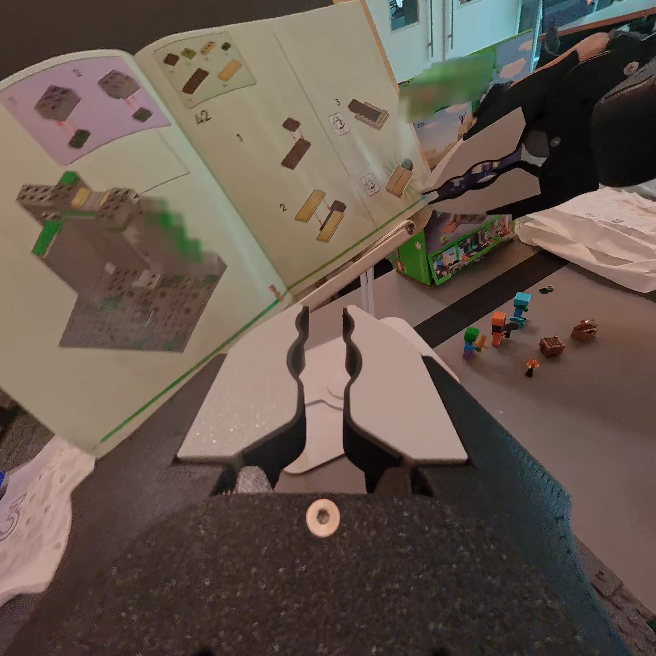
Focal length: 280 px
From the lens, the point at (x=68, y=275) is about 15.9 cm away.
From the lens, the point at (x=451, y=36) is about 400.1 cm away.
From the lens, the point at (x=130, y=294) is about 16.9 cm away.
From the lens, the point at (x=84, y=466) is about 29.1 cm away.
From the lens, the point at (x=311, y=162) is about 21.3 cm away.
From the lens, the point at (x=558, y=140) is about 19.3 cm away.
